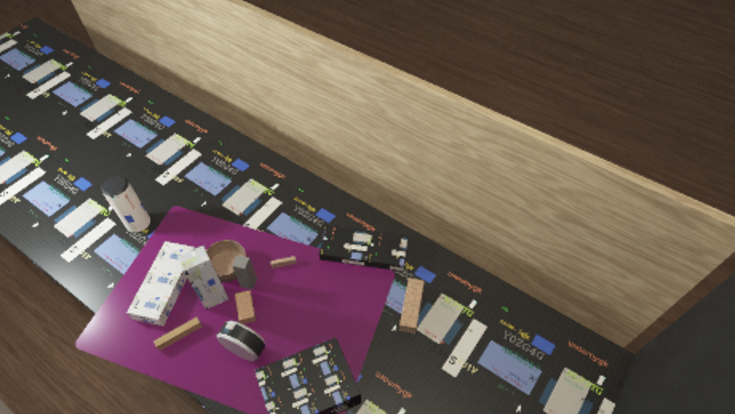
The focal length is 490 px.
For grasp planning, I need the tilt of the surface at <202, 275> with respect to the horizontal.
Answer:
About 90 deg.
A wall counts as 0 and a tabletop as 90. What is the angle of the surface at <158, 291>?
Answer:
About 90 deg.
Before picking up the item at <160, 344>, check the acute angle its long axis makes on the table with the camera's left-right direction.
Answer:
About 35 deg.
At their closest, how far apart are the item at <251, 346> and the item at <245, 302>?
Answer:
About 2.2 cm.
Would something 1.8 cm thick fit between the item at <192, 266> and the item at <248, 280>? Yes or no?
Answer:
Yes.
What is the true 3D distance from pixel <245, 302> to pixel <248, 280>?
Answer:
About 4.4 cm.
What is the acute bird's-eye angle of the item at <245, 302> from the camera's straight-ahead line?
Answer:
About 17 deg.
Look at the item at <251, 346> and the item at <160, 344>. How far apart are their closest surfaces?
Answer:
About 6.3 cm.
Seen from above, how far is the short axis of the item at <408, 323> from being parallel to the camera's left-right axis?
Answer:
About 11 deg.
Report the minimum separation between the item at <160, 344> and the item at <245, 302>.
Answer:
About 7.3 cm.
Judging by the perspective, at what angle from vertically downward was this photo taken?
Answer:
About 38 deg.
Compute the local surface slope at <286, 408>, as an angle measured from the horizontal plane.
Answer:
About 0 deg.
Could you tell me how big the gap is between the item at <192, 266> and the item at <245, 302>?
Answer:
About 1.6 cm.
